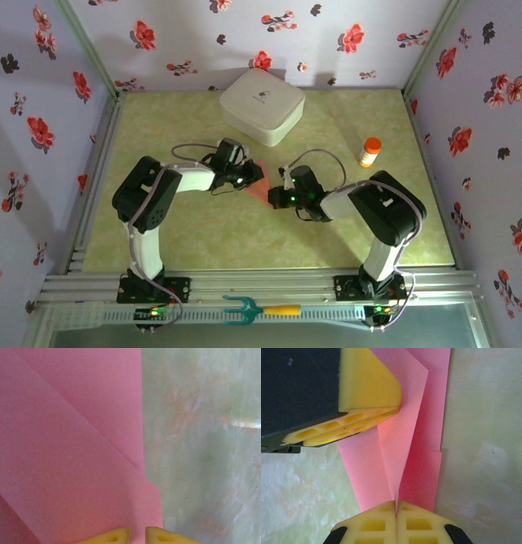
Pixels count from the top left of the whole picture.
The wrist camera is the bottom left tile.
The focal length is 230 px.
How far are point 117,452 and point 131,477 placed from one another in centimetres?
1.3

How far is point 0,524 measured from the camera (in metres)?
0.07

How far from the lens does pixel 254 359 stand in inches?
7.78

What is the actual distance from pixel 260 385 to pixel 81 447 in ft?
0.66

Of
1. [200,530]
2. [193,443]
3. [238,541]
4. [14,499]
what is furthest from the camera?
[238,541]

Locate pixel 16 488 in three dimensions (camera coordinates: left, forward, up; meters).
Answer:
(0.037, 0.076, -0.014)

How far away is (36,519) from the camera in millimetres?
80

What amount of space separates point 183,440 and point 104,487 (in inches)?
2.45

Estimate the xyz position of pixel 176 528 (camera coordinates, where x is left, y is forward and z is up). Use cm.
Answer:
(-2.9, 14.9, -5.3)

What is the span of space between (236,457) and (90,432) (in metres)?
0.16

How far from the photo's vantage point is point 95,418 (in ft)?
0.30

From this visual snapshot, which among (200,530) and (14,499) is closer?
(14,499)

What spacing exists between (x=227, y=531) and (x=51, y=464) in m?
0.20

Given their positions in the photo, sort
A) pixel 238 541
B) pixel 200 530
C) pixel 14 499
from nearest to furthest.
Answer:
pixel 14 499
pixel 200 530
pixel 238 541

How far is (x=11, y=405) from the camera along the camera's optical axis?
0.240 feet

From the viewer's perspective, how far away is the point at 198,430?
149 mm

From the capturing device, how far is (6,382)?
7.1 cm

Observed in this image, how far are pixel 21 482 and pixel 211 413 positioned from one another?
12.7 centimetres

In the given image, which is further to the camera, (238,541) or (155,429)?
(238,541)

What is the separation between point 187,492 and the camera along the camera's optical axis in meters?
0.15

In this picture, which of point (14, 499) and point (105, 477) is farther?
point (105, 477)

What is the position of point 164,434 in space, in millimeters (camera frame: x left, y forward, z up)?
(-18, 123, 6)

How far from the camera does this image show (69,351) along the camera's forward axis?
78 mm
